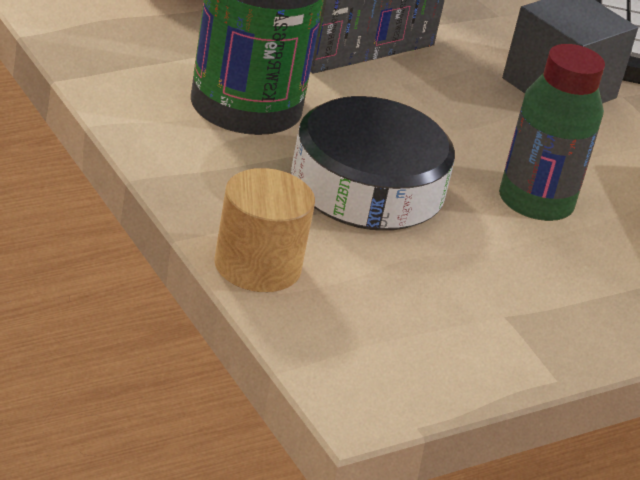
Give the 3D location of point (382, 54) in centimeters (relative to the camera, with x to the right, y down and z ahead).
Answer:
(3.8, -11.3, 108.0)

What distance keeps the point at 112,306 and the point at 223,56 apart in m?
0.980

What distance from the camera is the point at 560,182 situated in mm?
953

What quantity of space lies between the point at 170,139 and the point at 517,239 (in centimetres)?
19.7

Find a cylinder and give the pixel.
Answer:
(264,229)

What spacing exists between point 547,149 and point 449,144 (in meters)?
0.052

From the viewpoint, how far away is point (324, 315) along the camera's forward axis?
869 millimetres

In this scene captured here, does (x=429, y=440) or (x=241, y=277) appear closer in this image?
(x=429, y=440)

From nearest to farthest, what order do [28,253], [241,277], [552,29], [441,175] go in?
[241,277], [441,175], [552,29], [28,253]

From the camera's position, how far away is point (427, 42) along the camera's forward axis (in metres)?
1.099

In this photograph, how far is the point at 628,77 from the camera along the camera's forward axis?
110.5cm

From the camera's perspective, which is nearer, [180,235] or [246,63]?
[180,235]

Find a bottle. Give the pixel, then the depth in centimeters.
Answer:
[555, 135], 93.6 centimeters

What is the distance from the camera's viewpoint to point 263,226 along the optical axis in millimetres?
851

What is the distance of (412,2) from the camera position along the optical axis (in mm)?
1069

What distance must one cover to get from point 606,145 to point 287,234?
26.7cm

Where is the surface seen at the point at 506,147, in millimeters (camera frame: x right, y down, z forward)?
(108, -53, 1023)

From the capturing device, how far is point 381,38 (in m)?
1.071

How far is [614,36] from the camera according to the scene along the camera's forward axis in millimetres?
1047
